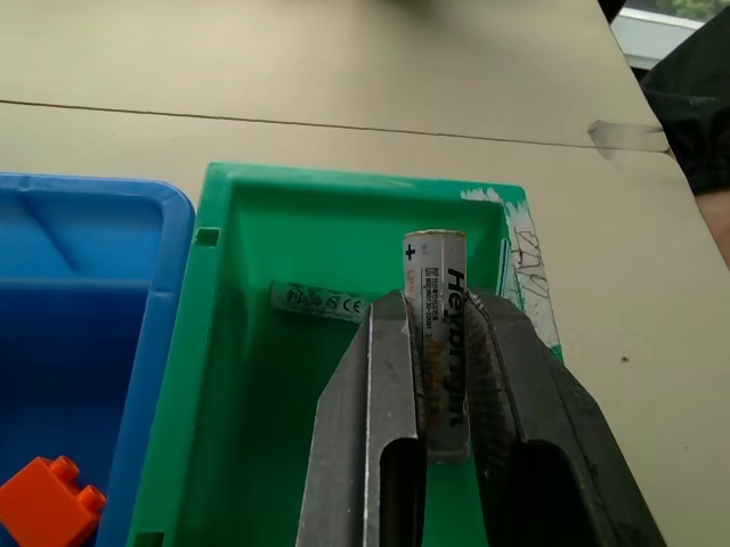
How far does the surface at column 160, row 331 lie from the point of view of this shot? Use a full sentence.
The z-distance from the camera to the surface at column 160, row 331 is 0.143 m.
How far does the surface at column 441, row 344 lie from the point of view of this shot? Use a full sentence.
The z-distance from the camera to the surface at column 441, row 344 is 0.092 m.
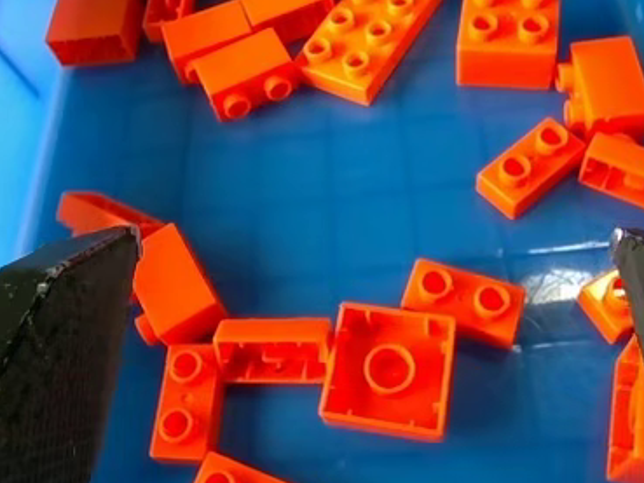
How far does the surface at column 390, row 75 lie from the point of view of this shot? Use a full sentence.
The z-distance from the camera to the surface at column 390, row 75 is 0.225 m.
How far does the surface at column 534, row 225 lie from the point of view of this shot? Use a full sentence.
The z-distance from the camera to the surface at column 534, row 225 is 0.194 m.
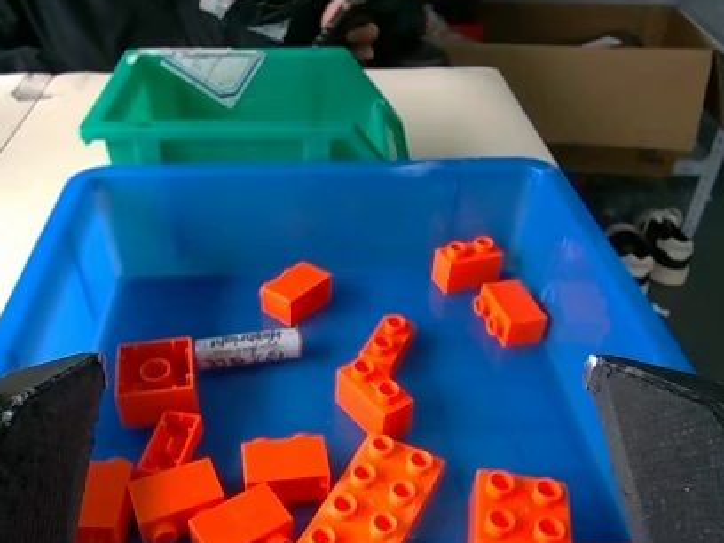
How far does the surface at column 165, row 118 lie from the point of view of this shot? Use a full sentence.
The z-distance from the camera to the surface at column 165, row 118 is 0.441 m.
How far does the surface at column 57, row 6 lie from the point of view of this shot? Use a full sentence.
The z-distance from the camera to the surface at column 57, row 6 is 0.790 m.
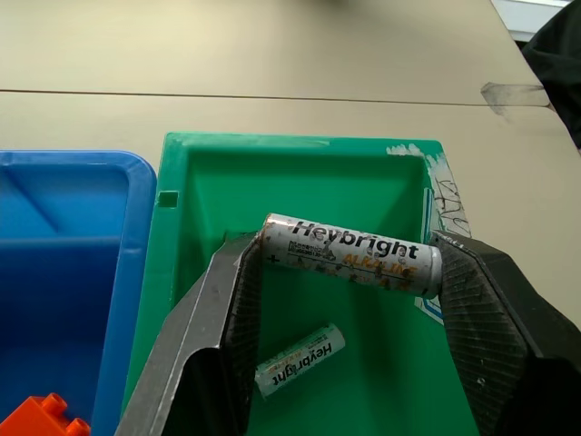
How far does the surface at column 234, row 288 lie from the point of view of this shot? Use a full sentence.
The z-distance from the camera to the surface at column 234, row 288 is 0.068 m.
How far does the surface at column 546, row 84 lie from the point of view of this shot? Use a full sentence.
The z-distance from the camera to the surface at column 546, row 84 is 0.410 m.
